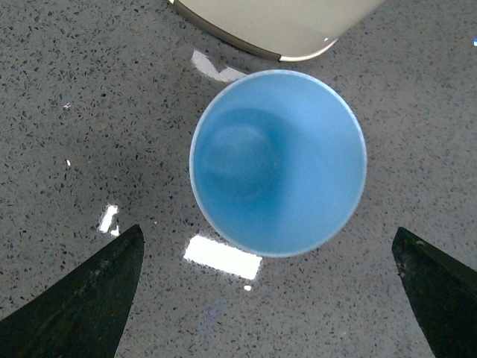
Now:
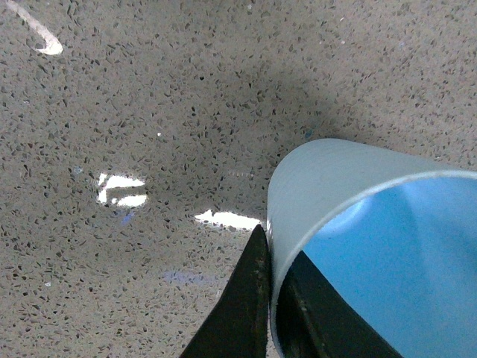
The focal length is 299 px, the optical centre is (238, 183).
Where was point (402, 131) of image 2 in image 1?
out of view
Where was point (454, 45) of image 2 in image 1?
out of view
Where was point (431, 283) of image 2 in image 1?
out of view
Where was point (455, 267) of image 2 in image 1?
out of view
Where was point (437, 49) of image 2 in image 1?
out of view
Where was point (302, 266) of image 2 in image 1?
on the gripper
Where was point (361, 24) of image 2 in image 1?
out of view
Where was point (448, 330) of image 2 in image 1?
out of view
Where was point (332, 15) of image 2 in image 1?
out of view
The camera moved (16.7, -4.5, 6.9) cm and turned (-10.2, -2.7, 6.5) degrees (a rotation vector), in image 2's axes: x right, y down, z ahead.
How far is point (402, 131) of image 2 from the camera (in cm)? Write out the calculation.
In image 1: out of view, so can't triangulate
Depth by eye: about 17.3 cm
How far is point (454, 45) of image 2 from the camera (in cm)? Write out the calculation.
In image 1: out of view, so can't triangulate
Depth by eye: about 17.0 cm
